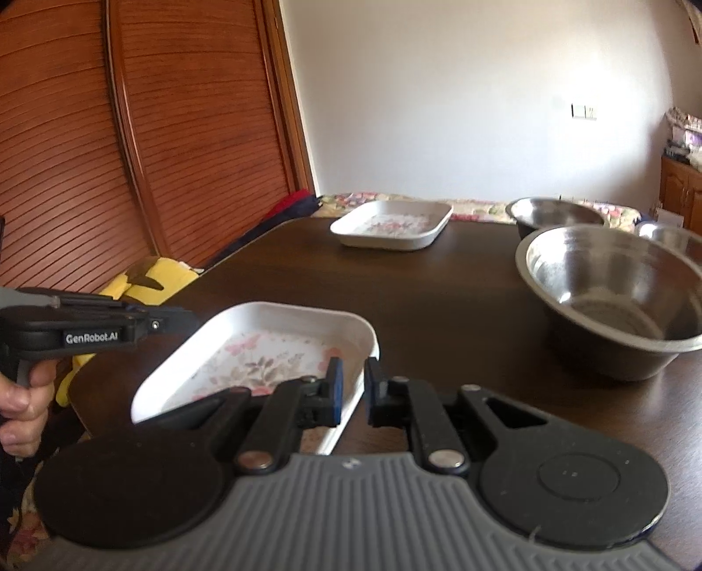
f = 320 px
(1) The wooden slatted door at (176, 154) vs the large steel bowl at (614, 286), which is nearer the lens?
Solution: The large steel bowl
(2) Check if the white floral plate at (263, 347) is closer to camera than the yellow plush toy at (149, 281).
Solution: Yep
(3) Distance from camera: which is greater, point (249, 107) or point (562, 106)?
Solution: Point (562, 106)
